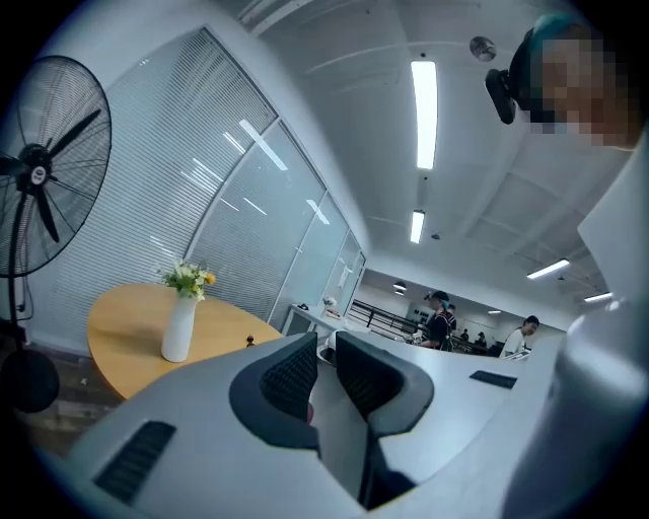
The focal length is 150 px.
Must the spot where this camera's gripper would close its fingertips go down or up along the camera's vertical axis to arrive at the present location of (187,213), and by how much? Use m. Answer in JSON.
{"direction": "up", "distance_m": 0.345}

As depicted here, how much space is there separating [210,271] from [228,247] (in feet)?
0.758

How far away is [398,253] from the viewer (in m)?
4.269

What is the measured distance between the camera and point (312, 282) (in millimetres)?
2281

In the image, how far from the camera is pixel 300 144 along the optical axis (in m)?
1.323

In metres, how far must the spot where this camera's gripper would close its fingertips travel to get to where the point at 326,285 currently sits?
2.577

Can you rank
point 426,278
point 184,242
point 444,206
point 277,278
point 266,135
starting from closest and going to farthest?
1. point 184,242
2. point 266,135
3. point 277,278
4. point 444,206
5. point 426,278

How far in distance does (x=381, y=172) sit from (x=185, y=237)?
3001 millimetres

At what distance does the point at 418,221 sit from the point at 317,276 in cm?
200.9

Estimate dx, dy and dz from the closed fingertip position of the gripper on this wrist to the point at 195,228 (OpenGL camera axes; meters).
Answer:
(-0.887, 0.257, -0.730)

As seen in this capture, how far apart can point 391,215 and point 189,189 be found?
3.866m

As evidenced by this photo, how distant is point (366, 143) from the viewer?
81.30 inches

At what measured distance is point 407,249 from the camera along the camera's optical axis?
416.7 centimetres

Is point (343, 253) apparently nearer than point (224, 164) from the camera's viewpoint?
No

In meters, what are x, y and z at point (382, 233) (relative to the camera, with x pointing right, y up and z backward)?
(1.755, 0.768, -4.489)

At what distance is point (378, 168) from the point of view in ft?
8.113

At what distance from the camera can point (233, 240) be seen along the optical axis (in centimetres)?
111.6

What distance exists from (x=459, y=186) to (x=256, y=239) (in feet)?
10.997

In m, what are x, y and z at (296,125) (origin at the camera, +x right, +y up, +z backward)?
(-0.280, 1.300, -1.195)

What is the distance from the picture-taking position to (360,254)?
12.744 feet

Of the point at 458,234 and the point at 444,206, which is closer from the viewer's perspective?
the point at 444,206

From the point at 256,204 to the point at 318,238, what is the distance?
41.44 inches

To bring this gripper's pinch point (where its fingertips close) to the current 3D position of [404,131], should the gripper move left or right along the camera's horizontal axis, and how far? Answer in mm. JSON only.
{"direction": "right", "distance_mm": 1084}

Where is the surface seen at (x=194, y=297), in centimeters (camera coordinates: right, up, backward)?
(-36.0, -10.7, -33.8)

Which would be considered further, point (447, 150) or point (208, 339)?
point (447, 150)

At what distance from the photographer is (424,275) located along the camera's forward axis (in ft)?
12.634

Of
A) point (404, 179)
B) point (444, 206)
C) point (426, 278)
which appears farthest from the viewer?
point (426, 278)
